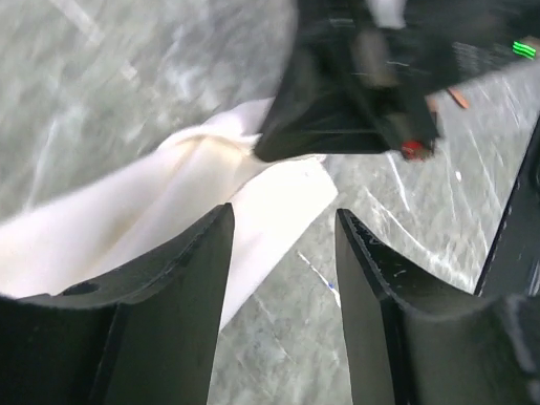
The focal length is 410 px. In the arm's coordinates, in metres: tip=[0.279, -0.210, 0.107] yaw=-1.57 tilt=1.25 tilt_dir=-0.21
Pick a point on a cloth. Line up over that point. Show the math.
Cloth: at (57, 246)
Spot straight below the gripper: (193, 244)
Gap right in the image ≈ -0.066 m
Gap up in the image ≈ -0.007 m
Image right, in the arm's axes = (cos(yaw), sin(yaw)) = (cos(-1.57), sin(-1.57)) = (0.001, -1.000)
Image up, in the arm's axes = (-sin(yaw), cos(yaw)) = (1.000, 0.001)
Move = gap right × image right + gap up × image up = -0.066 × (0.001, -1.000) + (-0.007) × (1.000, 0.001) = (-0.007, 0.066) m
Goal = tip + move = (0.279, -0.210) + (-0.007, 0.066) = (0.272, -0.144) m
Distance to move = √((-0.007)² + 0.066²) = 0.066 m
Already lined up (within 0.02 m)? 0.066 ≥ 0.02, so no
